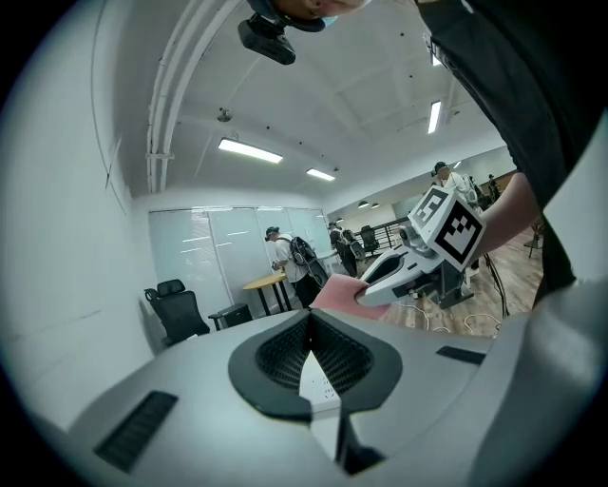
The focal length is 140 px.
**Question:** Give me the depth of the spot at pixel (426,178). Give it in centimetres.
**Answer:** The spot at pixel (426,178) sits about 389.8 cm away.

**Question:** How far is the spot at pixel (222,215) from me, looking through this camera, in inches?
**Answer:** Estimated at 110.0 in.

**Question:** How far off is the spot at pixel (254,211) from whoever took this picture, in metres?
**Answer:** Roughly 3.449 m.

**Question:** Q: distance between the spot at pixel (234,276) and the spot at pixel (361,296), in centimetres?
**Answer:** Looks like 298.1 cm.

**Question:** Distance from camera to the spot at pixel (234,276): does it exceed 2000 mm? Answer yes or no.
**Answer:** Yes

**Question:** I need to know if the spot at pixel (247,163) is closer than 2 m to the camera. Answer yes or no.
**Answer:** No

